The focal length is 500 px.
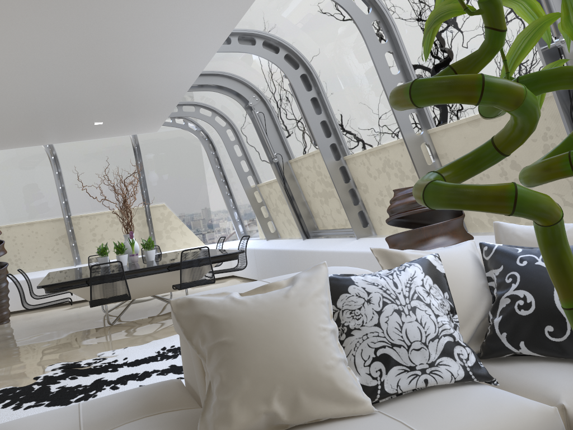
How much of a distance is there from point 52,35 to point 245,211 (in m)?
6.34

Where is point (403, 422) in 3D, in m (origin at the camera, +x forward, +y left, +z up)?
(1.52, -0.36, -0.64)

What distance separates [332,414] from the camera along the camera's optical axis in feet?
5.17

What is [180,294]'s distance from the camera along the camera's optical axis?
29.1 feet

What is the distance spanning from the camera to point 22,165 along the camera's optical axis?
9533 mm

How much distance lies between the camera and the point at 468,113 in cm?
416

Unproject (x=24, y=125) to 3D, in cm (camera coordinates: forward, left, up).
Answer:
(693, 366, 125)

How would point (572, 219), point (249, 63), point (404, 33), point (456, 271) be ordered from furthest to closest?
point (249, 63) > point (404, 33) > point (572, 219) > point (456, 271)

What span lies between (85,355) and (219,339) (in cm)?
411

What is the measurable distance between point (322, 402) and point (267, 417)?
0.18 meters

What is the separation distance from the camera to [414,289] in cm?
186

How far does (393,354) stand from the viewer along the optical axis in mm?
1718

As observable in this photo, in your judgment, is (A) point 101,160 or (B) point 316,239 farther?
(A) point 101,160

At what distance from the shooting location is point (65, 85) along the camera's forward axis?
5440 mm

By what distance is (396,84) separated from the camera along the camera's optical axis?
4.51m

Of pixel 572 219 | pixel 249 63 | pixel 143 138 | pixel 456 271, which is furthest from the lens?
pixel 143 138

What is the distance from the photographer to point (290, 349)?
160cm

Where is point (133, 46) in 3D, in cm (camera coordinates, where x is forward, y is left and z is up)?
(461, 142, 156)

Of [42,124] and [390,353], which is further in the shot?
[42,124]

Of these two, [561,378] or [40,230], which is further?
[40,230]

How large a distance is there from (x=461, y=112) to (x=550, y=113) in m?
0.86

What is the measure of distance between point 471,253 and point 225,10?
2.96 m

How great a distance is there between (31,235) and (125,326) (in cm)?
459
